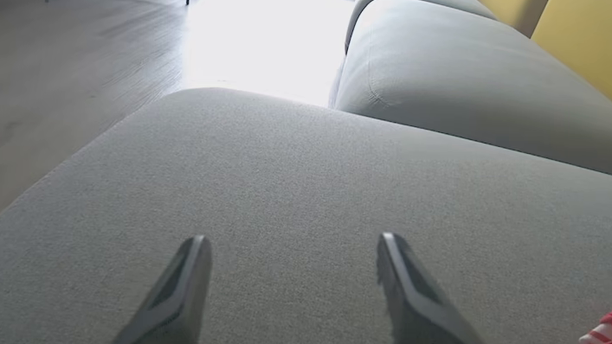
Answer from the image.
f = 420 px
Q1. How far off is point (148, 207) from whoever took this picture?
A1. About 28.9 cm.

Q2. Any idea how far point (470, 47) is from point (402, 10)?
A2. About 38.0 cm.

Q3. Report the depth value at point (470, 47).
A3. About 98.6 cm.

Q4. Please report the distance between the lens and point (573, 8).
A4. About 134.8 cm.

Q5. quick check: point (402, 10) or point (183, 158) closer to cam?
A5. Point (183, 158).

